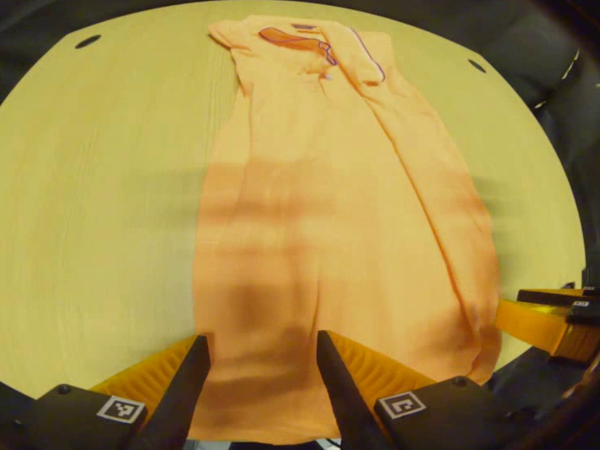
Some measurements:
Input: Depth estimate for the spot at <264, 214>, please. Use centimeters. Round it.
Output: 18 cm.
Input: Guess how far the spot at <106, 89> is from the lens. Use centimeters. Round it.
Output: 21 cm.
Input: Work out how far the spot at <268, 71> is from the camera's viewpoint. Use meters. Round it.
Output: 0.24 m.
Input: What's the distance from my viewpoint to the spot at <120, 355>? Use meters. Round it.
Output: 0.13 m.
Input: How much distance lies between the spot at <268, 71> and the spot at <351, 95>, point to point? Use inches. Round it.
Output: 4 in.
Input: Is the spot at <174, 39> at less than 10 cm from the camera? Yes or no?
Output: No.
